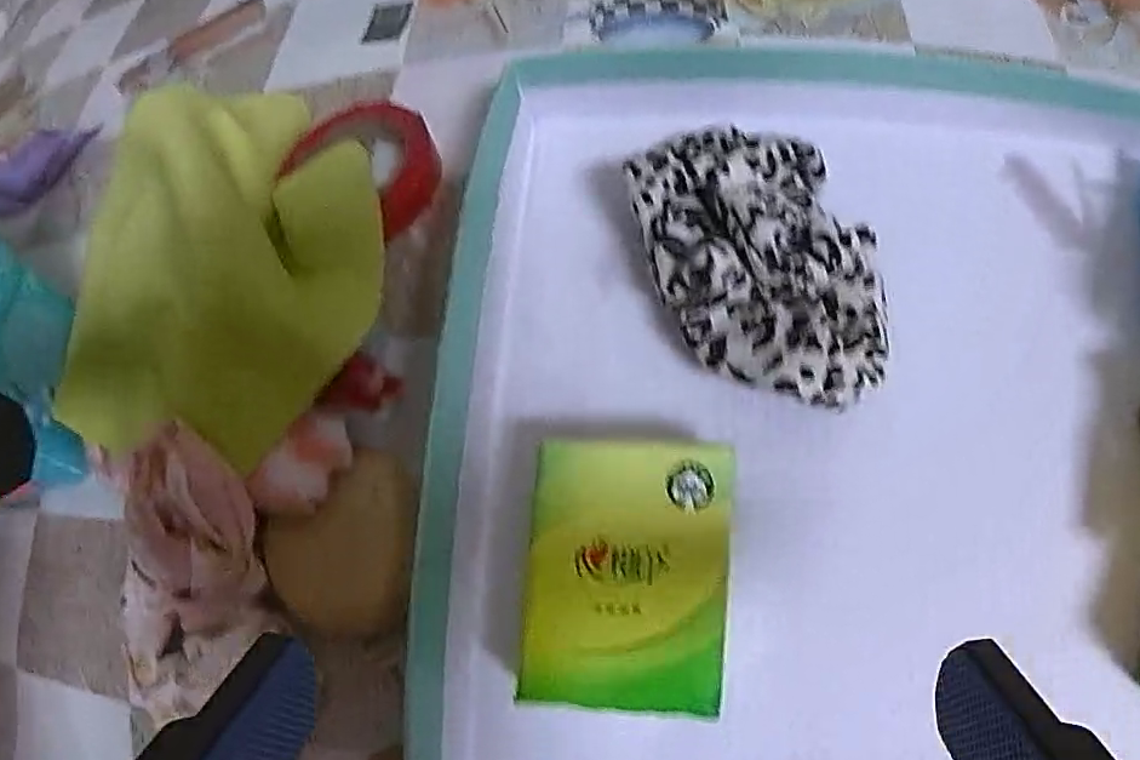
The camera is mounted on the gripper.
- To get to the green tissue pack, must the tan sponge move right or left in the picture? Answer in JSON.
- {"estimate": "right"}
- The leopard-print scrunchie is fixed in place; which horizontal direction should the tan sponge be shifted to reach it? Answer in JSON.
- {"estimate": "right"}
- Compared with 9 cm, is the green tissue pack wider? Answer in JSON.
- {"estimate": false}
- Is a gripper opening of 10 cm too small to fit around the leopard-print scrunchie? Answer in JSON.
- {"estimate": false}
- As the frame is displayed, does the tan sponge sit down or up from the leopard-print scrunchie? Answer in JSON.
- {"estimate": "down"}
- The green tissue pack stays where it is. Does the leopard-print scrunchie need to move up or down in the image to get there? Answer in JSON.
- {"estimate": "down"}
